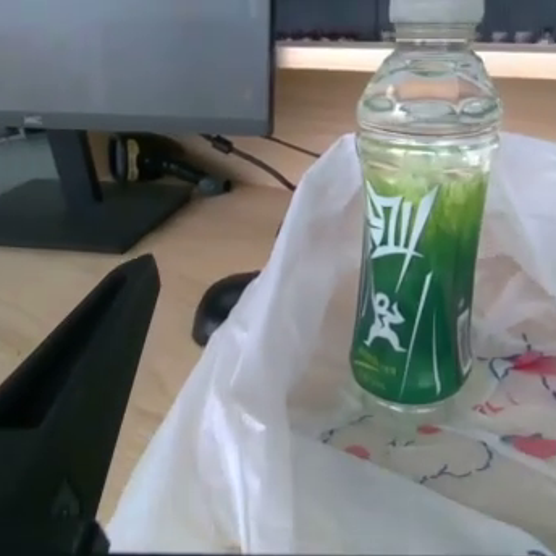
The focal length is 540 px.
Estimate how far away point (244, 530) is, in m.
0.197
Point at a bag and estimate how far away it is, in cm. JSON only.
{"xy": [275, 474], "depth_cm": 21.2}
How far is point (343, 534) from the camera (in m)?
0.227
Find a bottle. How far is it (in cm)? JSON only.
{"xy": [430, 110], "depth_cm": 22.2}
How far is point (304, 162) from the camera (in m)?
0.616
